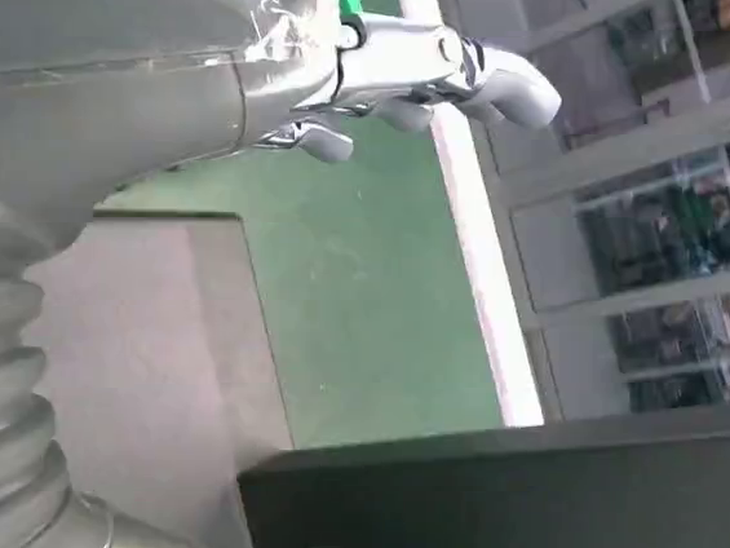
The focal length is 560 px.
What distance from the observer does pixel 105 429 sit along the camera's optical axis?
26.4 cm

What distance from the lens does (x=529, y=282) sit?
2433mm

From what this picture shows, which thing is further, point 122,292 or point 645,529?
point 122,292

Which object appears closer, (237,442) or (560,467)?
(560,467)

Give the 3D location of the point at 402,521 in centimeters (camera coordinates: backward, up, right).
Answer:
(-24.8, -11.1, 1.7)

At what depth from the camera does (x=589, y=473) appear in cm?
19.7

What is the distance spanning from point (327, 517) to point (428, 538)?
0.188 ft

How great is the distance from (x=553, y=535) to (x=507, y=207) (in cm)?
237.2

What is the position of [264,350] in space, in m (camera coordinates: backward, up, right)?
(-0.353, -0.048, -0.061)

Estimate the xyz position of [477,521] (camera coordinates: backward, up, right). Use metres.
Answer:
(-0.226, -0.102, 0.047)

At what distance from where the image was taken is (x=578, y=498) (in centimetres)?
20.0

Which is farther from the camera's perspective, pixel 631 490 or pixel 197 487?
pixel 197 487

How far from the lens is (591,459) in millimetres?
196

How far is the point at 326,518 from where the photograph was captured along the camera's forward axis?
0.275 metres

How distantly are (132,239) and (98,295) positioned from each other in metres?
0.036

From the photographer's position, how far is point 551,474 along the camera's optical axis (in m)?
0.206

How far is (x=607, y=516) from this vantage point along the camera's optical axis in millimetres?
193

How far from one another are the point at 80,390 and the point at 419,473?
0.155 metres

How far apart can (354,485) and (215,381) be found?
10.3cm

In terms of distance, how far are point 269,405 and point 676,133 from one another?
2.232 metres

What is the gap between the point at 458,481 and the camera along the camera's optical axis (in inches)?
9.05
